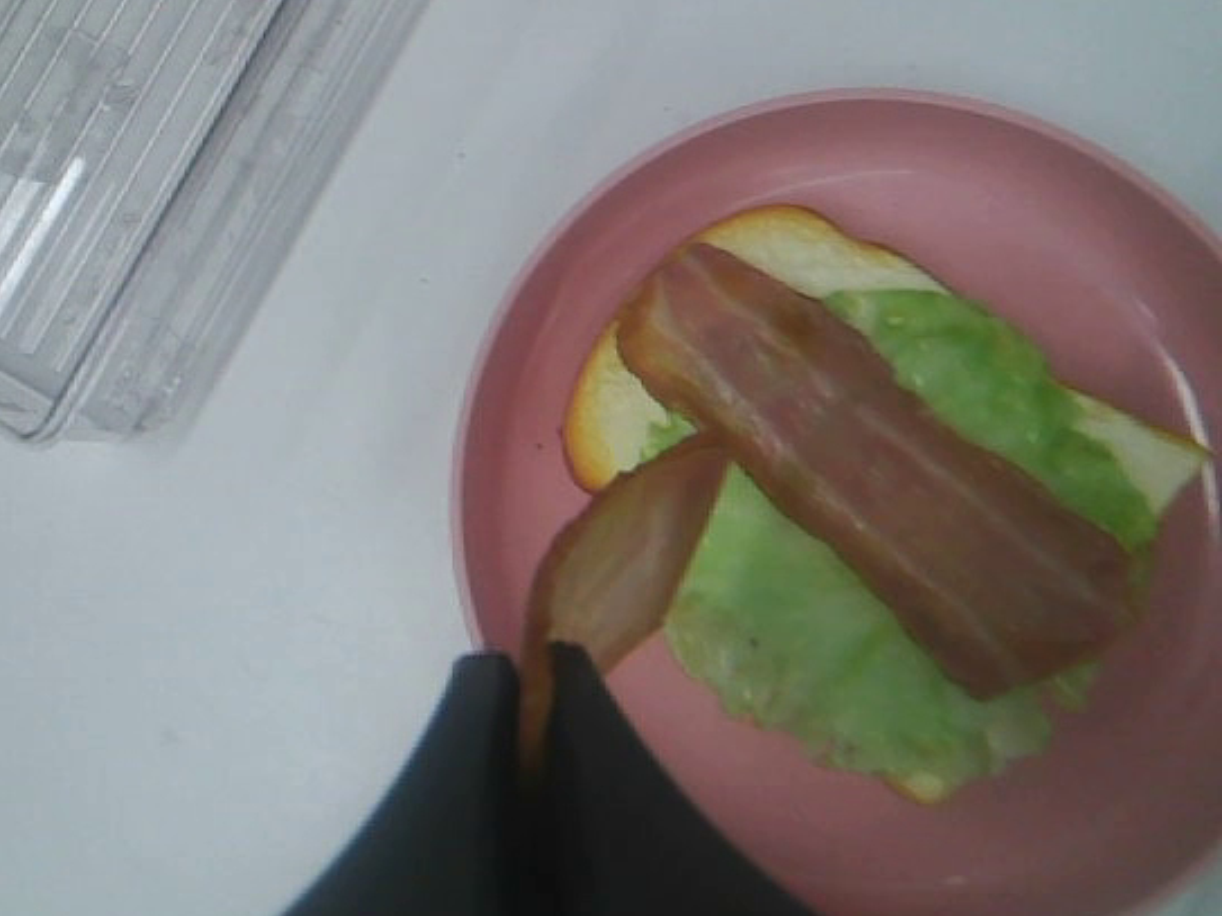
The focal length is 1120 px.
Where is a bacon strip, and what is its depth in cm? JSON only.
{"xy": [1009, 586], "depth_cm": 26.2}
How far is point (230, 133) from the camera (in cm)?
33.8
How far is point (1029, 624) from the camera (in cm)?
26.1
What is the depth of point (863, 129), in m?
0.29
